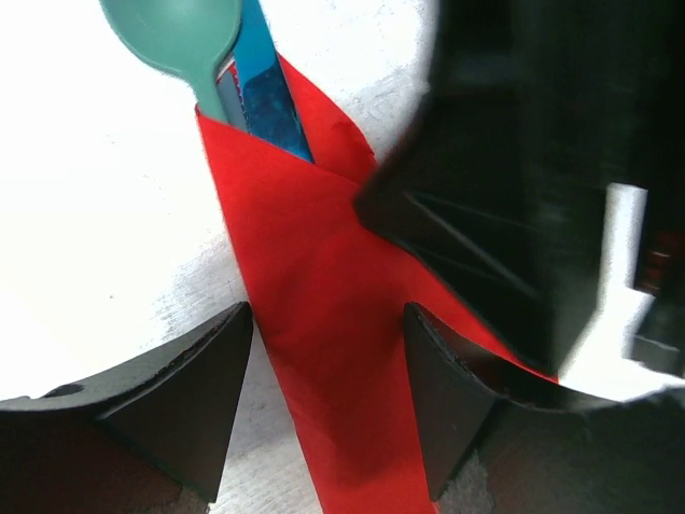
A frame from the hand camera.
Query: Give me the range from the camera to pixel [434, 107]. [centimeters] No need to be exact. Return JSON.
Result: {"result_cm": 8}
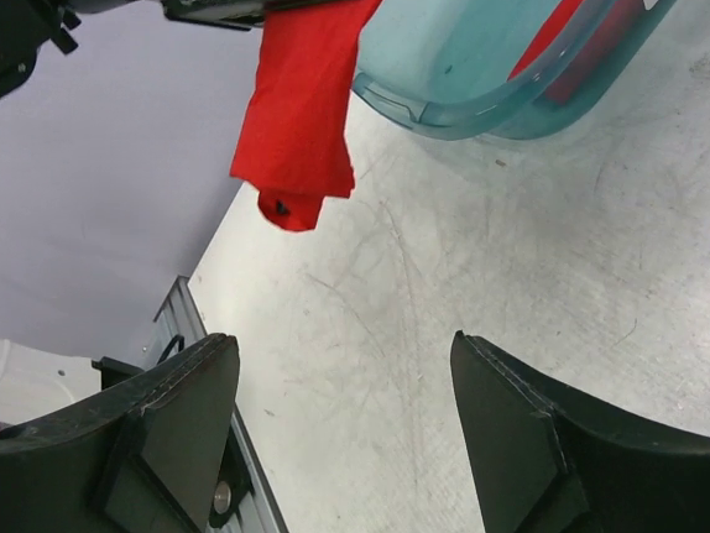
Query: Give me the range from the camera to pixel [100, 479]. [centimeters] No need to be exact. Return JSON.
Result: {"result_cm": 7}
